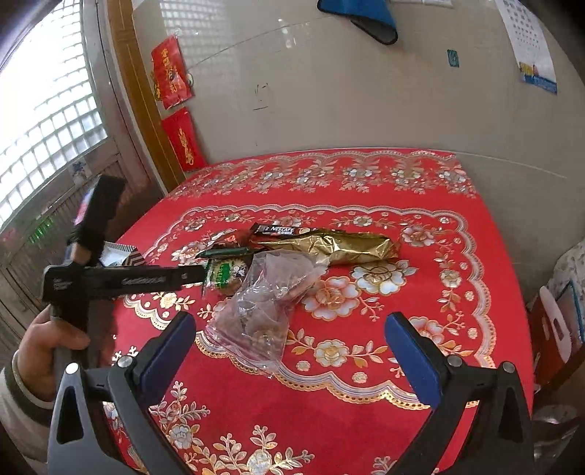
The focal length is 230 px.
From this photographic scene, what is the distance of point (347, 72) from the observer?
16.92 inches

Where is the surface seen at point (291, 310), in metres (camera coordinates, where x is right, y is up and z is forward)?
(0.002, -0.063, 0.219)

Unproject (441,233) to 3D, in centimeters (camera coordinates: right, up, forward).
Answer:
(20.5, 1.8, 25.5)

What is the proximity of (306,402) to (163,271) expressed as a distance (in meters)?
0.157

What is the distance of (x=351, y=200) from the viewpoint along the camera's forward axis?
0.364 meters

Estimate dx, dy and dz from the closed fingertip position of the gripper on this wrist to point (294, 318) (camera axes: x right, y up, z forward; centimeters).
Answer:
(0.3, -3.7, 9.5)

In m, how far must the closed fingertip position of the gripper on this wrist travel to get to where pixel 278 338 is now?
0.083

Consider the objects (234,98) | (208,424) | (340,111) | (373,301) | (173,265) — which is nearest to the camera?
(208,424)

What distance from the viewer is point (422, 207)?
304 millimetres

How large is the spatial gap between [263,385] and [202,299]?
14.4cm

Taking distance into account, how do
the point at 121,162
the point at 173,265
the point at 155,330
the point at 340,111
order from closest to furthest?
the point at 155,330
the point at 173,265
the point at 340,111
the point at 121,162

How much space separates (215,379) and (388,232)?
27.3cm

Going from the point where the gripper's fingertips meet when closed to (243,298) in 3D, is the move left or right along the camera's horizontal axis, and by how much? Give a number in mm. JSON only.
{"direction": "left", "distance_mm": 46}

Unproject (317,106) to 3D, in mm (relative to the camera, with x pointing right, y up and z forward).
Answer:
(74, 380, 525)

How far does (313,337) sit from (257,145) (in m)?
0.637

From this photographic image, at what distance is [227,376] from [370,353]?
0.446 feet

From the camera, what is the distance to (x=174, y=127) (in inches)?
27.98

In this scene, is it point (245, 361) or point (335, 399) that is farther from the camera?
point (245, 361)

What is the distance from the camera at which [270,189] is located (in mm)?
463

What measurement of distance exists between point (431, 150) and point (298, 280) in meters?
0.522

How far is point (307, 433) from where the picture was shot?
0.438 ft

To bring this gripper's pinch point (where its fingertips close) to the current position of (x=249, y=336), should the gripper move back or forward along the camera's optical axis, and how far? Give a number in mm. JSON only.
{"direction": "forward", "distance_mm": 71}

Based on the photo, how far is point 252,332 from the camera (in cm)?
20.0

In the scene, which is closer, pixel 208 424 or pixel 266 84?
pixel 208 424

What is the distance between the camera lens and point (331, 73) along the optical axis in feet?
1.462

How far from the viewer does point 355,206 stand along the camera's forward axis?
0.348 metres

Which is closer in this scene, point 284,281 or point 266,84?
point 284,281
